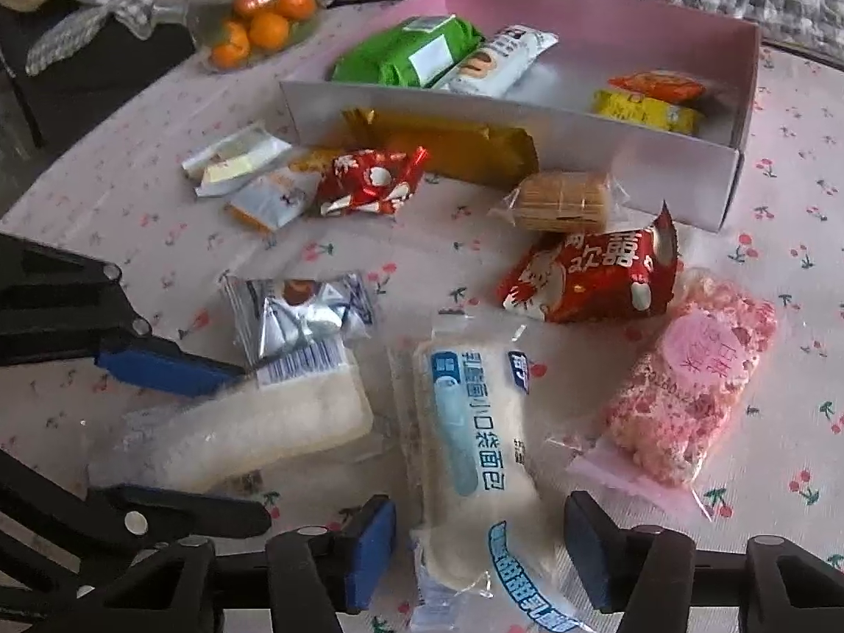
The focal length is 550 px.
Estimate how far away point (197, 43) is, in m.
0.411
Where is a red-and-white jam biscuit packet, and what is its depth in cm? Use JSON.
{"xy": [620, 275], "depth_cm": 17.9}
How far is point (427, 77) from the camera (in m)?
0.297
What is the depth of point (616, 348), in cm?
19.8
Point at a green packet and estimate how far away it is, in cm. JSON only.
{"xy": [412, 53], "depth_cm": 28.2}
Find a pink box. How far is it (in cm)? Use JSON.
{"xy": [608, 36], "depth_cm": 34.2}
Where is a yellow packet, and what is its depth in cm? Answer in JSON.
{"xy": [625, 106], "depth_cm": 25.2}
